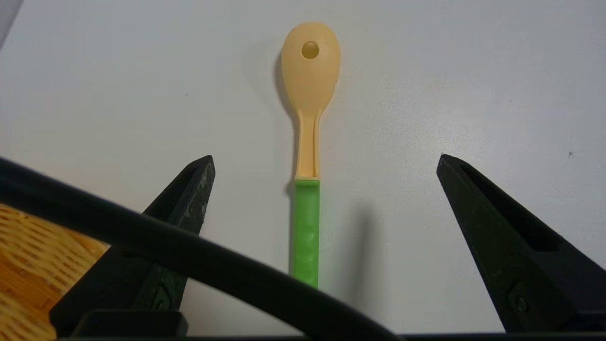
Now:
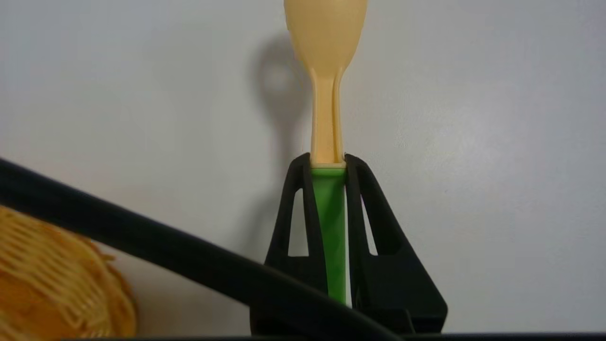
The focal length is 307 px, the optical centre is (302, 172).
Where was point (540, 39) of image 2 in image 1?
[505, 58]
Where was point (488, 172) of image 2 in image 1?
hidden
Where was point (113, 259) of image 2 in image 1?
hidden
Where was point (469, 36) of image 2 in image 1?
[443, 56]
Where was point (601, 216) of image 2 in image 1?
[560, 213]
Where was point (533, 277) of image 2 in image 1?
hidden
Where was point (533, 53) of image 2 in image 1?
[500, 70]
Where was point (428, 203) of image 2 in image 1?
[408, 203]
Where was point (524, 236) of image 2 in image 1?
hidden
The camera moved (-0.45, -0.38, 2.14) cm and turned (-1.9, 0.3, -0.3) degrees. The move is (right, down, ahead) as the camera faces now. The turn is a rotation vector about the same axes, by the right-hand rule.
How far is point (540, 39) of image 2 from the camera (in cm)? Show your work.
Same point in image 1: (505, 58)
Lens distortion: small
Without the rotation = (505, 58) rotated by (1.9, -0.3, 0.3) degrees = (506, 48)
Disparity in x = 506 − 540 = -34 px
Pixels from centre = 506 − 302 = 204 px
Depth = (focal length × move right − pixels from centre × move ahead) ÷ disparity = (307 × (-0.45) − 204 × 2.14) ÷ (-34) = (-138.15 − 436.56) ÷ (-34) = -574.71 ÷ (-34) = 16.9 cm
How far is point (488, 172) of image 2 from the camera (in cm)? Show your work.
Same point in image 1: hidden, so can't triangulate
Depth by eye ≈ 16.0 cm
